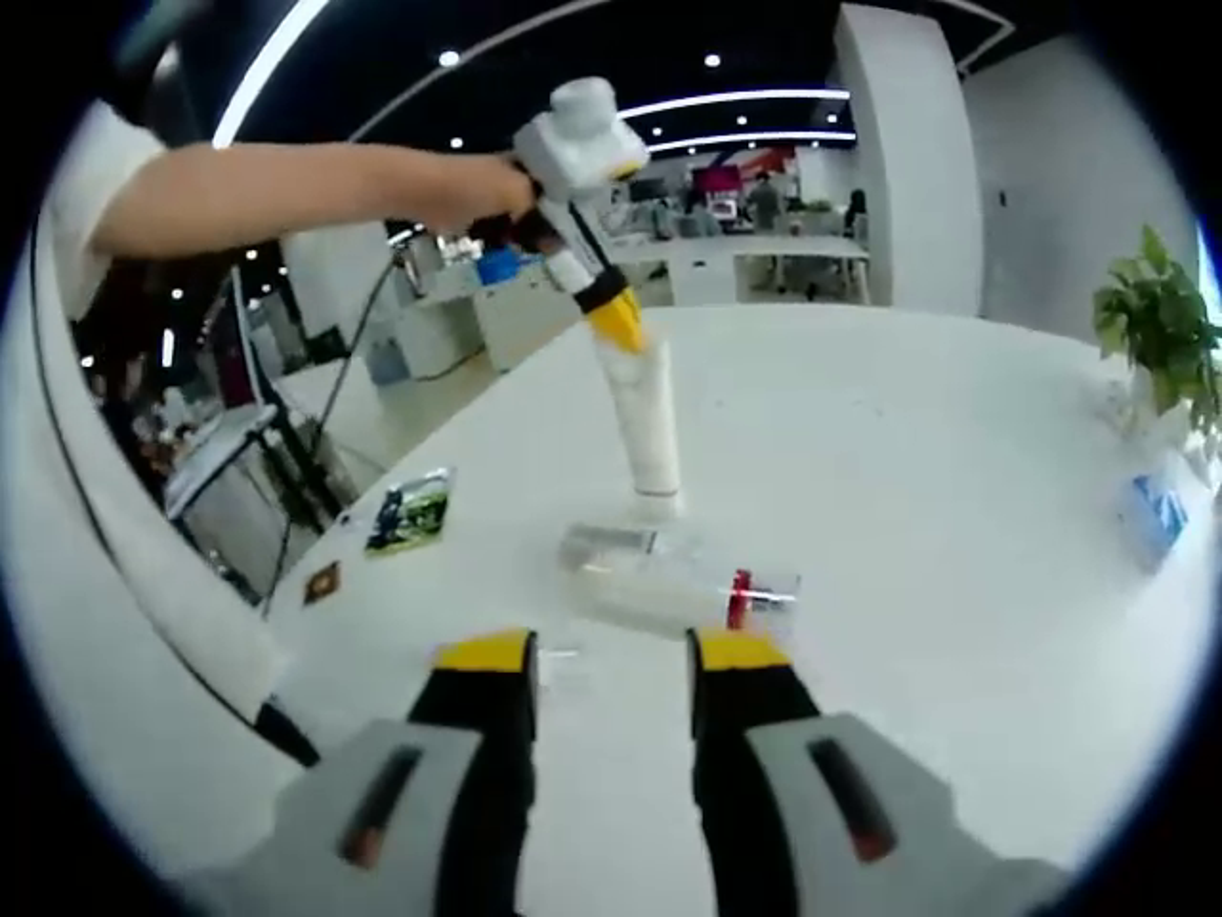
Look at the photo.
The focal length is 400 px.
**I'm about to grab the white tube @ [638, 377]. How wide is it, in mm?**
About 45 mm across.

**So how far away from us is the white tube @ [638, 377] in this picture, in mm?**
Looks like 301 mm.

